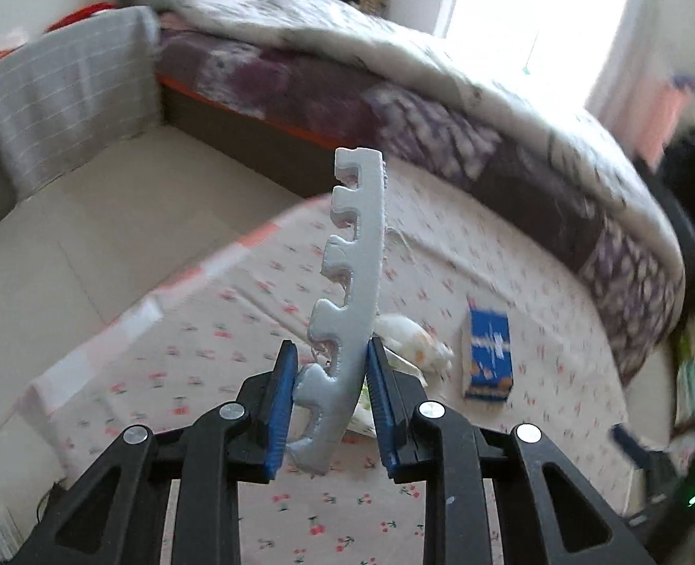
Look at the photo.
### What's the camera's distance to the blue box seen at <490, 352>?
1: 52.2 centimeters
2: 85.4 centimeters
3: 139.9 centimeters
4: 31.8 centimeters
4

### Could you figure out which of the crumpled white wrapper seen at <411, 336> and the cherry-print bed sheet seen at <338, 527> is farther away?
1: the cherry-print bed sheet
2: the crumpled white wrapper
2

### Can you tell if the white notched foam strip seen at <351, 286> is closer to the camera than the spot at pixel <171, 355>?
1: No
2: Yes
2

